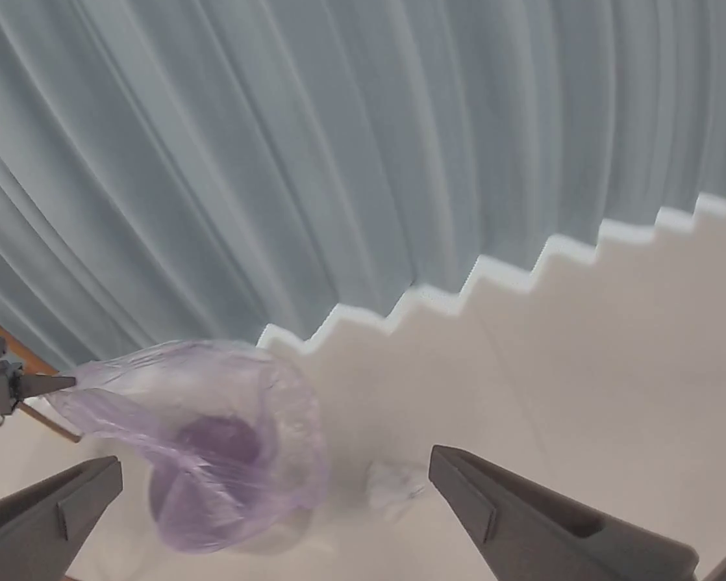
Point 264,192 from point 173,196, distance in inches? 8
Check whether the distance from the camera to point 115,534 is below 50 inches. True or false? True.
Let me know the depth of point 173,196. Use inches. 24
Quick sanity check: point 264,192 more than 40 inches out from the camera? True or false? False.
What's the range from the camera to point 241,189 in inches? 23
